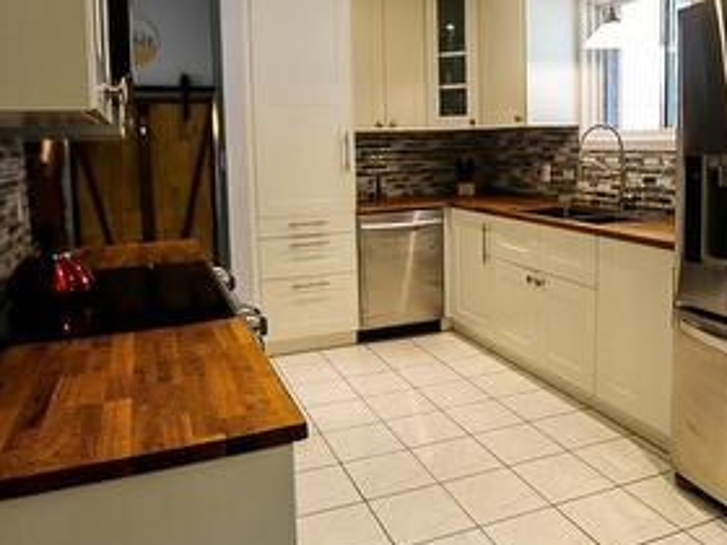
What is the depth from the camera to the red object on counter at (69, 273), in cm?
190.9
